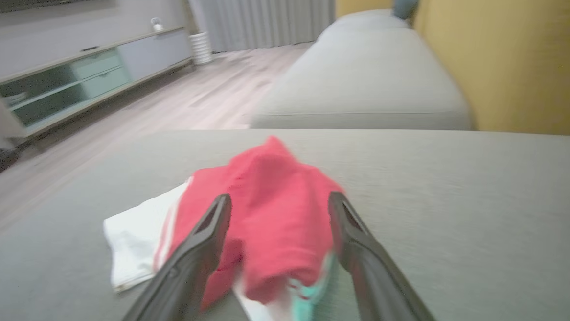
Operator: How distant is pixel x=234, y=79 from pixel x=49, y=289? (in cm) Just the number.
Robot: 238.7
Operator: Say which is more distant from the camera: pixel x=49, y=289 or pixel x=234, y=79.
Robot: pixel x=234, y=79
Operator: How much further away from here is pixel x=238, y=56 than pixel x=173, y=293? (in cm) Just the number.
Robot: 344.6
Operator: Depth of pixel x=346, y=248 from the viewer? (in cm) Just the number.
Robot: 8.1
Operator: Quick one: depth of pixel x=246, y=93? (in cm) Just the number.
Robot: 198.4
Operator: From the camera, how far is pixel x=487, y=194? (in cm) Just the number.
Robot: 25.5
